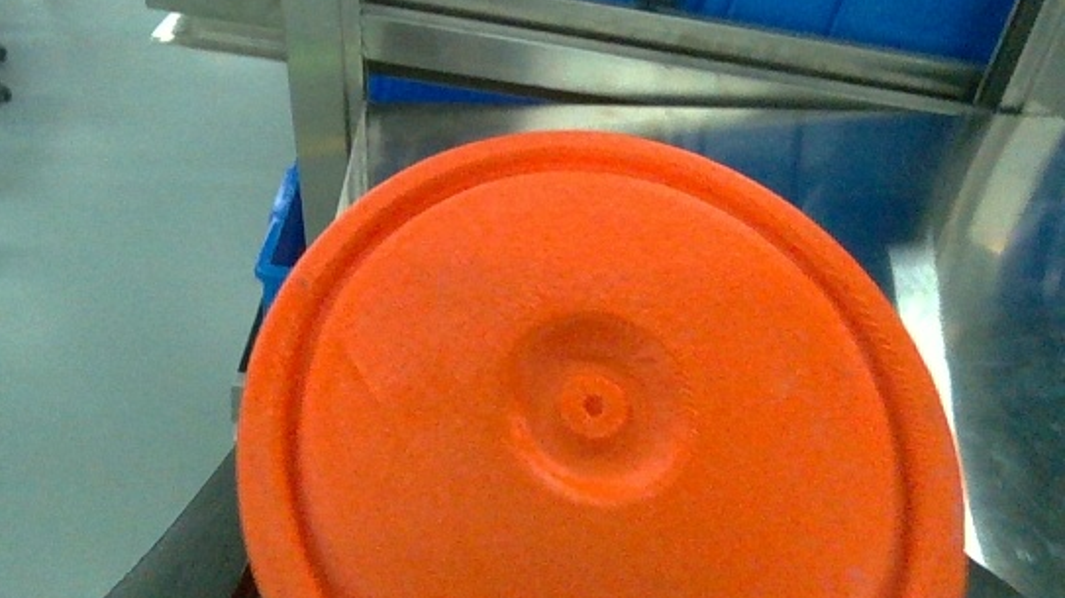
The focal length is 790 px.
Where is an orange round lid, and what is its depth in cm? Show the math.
Position in the image: (583, 402)
Edges: (246, 396), (936, 396)
Span in pixels = 936 - 246 = 690 px
True span ≈ 5.7 cm
Depth = focal length × true span / span in pixels = 790 × 5.7 / 690 = 6.5 cm
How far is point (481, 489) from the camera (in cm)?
6.5
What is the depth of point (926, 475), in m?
0.063
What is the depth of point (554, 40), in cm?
69.7
